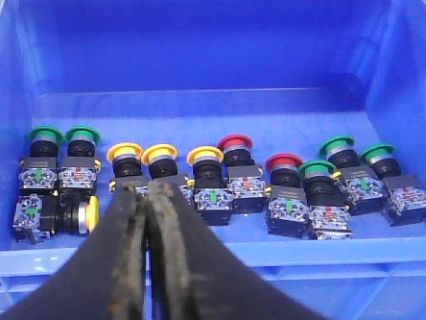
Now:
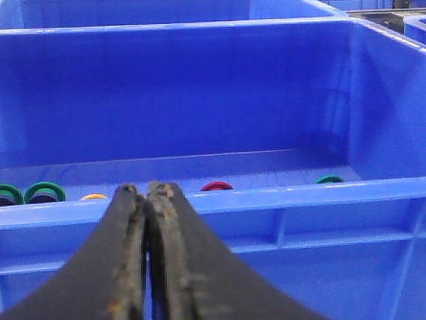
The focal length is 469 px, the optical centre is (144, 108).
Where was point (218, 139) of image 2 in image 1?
[243, 77]
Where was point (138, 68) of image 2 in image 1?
[172, 14]
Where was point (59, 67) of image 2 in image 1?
[94, 11]
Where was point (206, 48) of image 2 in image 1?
out of view
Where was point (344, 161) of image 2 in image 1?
[361, 107]
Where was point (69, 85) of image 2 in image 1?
[104, 27]
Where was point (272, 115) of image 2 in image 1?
[299, 59]
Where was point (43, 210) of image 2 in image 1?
hidden
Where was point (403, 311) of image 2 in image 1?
[371, 305]
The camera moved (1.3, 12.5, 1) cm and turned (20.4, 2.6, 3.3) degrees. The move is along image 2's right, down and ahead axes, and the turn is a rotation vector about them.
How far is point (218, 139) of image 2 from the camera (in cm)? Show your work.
Match in image 1: (243, 77)
Lens distortion: small
Corrected for the turn = (243, 77) rotated by (-20.4, -2.6, -3.3) degrees = (227, 242)
Disparity in y = 242 - 139 = 103 px
Pixels from centre = 242 - 108 = 134 px
Depth = (focal length · move down - pixels from centre · move ahead) / disparity = (469 · 12.5 - 134 · 1) / 103 = (5862.5 - 134) / 103 = 5728.5 / 103 = 55.6 cm
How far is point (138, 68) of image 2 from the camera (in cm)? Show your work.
Match in image 1: (172, 14)
Lens distortion: small
Corrected for the turn = (172, 14) rotated by (-20.4, -2.6, -3.3) degrees = (150, 182)
Disparity in y = 182 - 68 = 114 px
Pixels from centre = 182 - 108 = 74 px
Depth = (focal length · move down - pixels from centre · move ahead) / disparity = (469 · 12.5 - 74 · 1) / 114 = (5862.5 - 74) / 114 = 5788.5 / 114 = 50.8 cm
